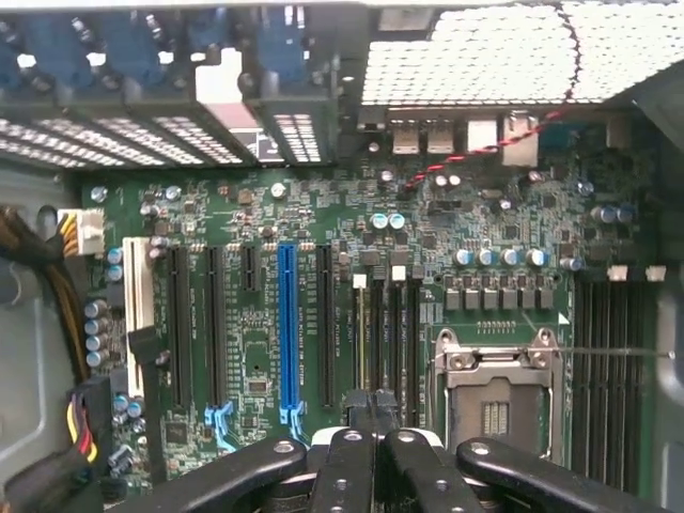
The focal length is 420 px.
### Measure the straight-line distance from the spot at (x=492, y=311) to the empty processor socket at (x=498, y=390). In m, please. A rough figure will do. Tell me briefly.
Close to 0.04 metres.

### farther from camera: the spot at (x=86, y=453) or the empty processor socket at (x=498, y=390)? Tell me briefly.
Probably the empty processor socket at (x=498, y=390).

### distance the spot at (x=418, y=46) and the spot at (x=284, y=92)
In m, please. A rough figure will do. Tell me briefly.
That's roughly 0.05 metres.

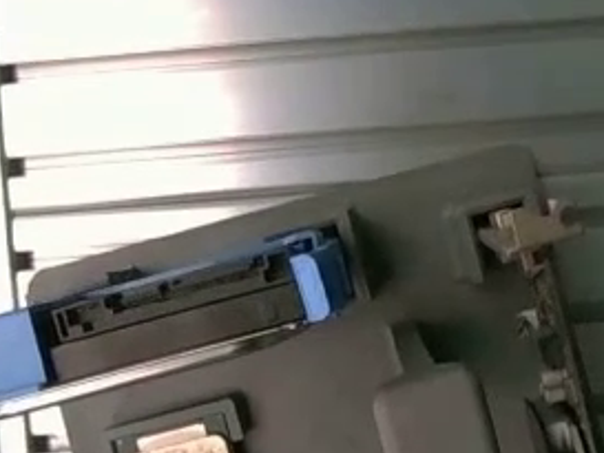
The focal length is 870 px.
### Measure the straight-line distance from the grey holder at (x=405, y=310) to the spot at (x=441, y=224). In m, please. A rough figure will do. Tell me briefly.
Close to 0.04 metres.

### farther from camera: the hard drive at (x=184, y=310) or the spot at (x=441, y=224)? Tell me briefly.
Probably the spot at (x=441, y=224).

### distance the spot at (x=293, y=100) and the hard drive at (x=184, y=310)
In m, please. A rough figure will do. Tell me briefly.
That's roughly 0.17 metres.

